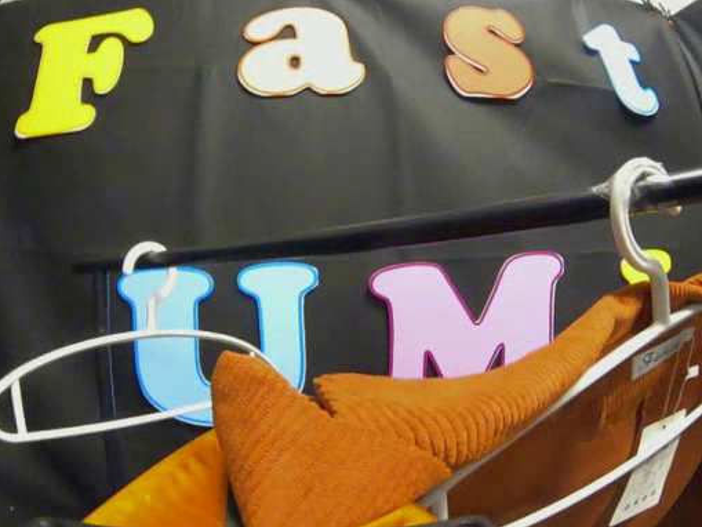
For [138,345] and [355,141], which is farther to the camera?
[355,141]

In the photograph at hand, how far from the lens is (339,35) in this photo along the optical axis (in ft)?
2.398

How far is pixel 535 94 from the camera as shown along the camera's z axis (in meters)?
0.762

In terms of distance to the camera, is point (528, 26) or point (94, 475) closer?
point (94, 475)

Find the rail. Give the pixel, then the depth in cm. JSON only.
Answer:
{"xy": [482, 215], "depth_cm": 22.2}

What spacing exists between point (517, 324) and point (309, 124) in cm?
52.5

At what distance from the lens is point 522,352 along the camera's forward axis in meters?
0.716

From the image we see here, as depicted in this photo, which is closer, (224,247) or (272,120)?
(224,247)

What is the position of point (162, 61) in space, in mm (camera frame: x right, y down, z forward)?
(-340, -426, 683)

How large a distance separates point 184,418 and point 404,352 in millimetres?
367

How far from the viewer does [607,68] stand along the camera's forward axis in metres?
0.779

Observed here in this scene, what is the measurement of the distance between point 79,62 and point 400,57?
633mm

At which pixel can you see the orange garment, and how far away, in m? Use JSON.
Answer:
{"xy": [331, 449], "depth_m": 0.114}

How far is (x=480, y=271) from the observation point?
721 millimetres

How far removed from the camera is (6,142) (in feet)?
2.041

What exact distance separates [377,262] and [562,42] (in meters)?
0.699

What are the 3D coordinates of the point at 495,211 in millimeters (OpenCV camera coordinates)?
(75, -28, 218)

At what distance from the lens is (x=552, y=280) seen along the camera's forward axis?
28.96 inches

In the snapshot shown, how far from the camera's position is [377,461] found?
111mm
